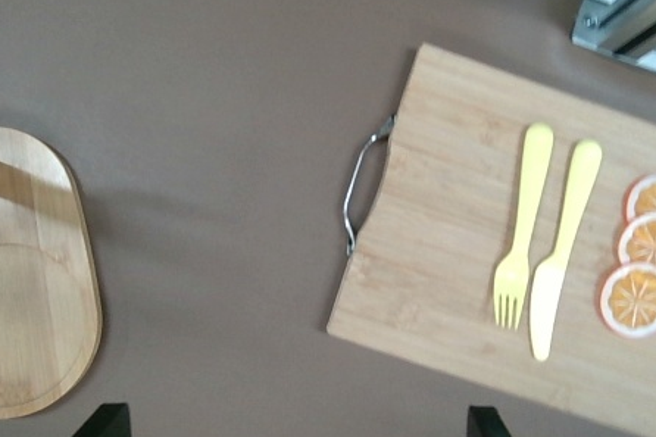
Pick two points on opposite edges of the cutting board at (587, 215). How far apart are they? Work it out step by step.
True span ≈ 23.6 cm
Endpoints: (527, 398), (621, 113)
Apparent span = √((621 - 527)² + (398 - 113)²) = 300 px
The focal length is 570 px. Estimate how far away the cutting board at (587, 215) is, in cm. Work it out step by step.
Depth = focal length × true span / apparent span = 570 × 23.6 / 300 = 44.8 cm
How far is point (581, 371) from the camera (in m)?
0.433
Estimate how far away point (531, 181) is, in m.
0.437
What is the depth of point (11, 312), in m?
0.421
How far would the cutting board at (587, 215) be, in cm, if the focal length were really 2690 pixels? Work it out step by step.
Depth = focal length × true span / apparent span = 2690 × 23.6 / 300 = 211.6 cm
